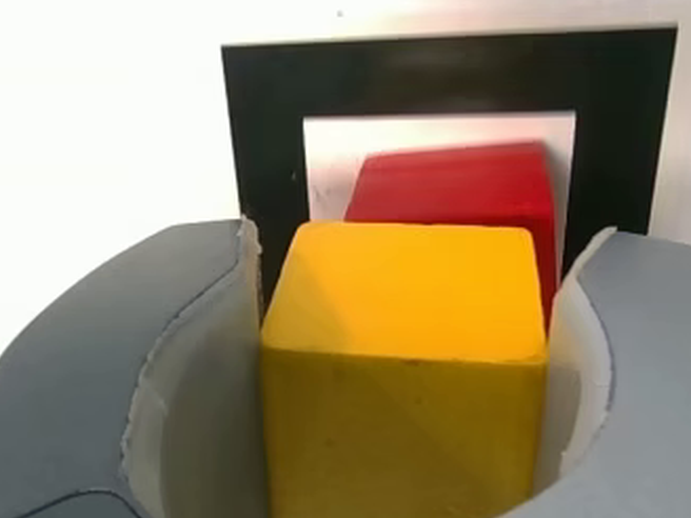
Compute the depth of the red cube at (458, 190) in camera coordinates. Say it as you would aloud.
Seventeen centimetres.
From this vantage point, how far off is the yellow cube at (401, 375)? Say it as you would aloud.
Eleven centimetres.
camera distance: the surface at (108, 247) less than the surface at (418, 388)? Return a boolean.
False
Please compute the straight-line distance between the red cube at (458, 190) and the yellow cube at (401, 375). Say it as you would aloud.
Seven centimetres.
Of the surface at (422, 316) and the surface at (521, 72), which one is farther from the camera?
The surface at (521, 72).
